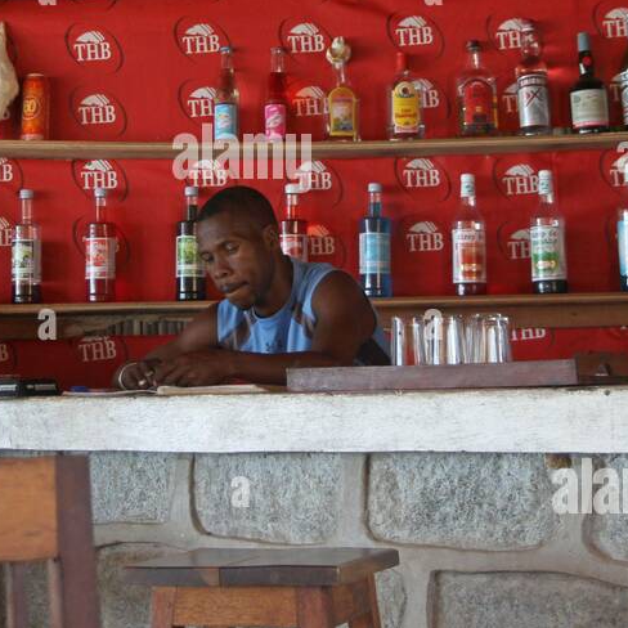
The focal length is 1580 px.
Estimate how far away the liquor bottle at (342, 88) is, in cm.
566.4
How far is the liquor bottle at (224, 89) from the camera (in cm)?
564.5
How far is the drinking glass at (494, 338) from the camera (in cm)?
332.2
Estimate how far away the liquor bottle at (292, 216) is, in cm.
567.6
